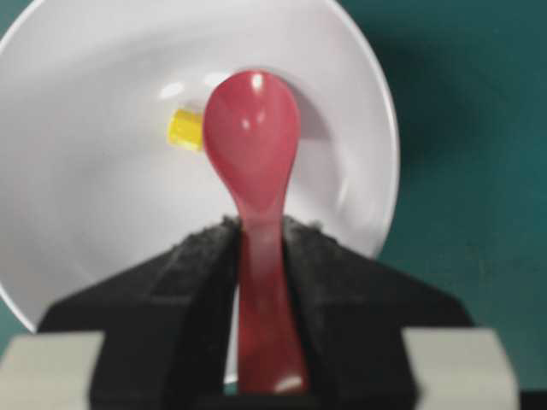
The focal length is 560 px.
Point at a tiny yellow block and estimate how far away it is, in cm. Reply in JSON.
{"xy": [185, 127], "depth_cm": 23.7}
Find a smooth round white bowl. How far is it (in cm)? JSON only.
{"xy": [97, 194], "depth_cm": 24.0}
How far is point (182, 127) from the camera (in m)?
0.24
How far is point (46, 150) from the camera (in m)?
0.23
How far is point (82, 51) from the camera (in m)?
0.22
